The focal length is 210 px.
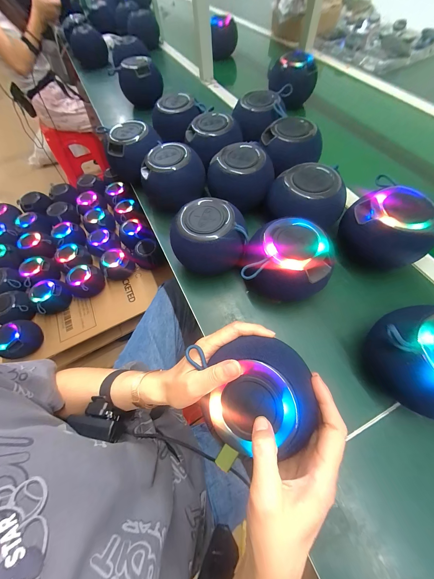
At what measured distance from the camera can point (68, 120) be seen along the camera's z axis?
1.233 meters

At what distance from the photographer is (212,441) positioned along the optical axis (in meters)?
0.474

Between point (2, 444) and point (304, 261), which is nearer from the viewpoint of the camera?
point (2, 444)

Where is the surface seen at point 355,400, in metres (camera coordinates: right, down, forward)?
(0.194, 0.155, 0.293)

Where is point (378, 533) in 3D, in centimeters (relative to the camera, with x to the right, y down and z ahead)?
(18.3, 27.6, 23.6)

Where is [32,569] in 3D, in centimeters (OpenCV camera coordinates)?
(-12.9, 19.6, 14.6)

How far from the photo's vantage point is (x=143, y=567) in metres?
0.184

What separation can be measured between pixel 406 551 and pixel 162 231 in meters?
0.574

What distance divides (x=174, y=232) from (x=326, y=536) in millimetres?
431

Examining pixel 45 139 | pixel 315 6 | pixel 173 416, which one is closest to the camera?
pixel 173 416

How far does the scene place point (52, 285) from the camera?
776 mm

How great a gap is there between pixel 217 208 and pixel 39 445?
0.356 metres

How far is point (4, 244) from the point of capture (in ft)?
2.915

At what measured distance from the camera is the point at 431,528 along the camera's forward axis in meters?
0.237

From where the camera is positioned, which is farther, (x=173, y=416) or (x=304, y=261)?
(x=173, y=416)

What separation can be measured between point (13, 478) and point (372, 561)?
0.369 meters

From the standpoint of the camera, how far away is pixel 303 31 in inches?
31.82

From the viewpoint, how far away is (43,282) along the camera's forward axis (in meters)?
0.780

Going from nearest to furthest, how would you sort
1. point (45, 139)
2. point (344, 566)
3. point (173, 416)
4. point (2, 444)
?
1. point (2, 444)
2. point (344, 566)
3. point (173, 416)
4. point (45, 139)

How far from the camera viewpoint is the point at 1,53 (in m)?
0.961

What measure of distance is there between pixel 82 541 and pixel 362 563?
0.942ft

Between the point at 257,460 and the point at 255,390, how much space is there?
55mm

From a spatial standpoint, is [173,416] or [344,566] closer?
[344,566]
